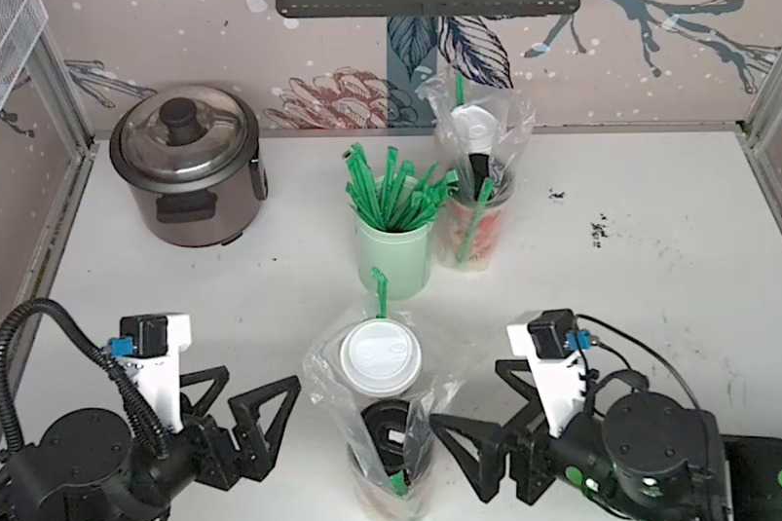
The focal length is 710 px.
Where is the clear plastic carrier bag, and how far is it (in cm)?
(482, 128), 99.2 cm
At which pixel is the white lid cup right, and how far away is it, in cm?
(478, 125), 99.6 cm
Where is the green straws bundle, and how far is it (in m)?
(398, 199), 0.980 m
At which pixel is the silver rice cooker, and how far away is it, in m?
(192, 165), 0.944 m
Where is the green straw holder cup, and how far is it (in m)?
(403, 258), 0.924 m
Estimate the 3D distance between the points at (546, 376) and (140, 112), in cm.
71.5
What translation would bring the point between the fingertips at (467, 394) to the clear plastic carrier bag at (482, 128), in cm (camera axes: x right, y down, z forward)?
6.3, -27.3, 35.1
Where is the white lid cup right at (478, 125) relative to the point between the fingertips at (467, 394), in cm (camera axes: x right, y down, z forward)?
5.8, -27.8, 35.5
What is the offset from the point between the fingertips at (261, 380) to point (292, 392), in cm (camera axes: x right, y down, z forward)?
3.4, 0.0, -4.0
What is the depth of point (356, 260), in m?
1.047
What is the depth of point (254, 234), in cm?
109.8
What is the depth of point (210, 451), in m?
0.548
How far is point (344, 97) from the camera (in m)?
1.236
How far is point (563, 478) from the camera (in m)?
0.553
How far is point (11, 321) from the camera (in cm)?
44.3
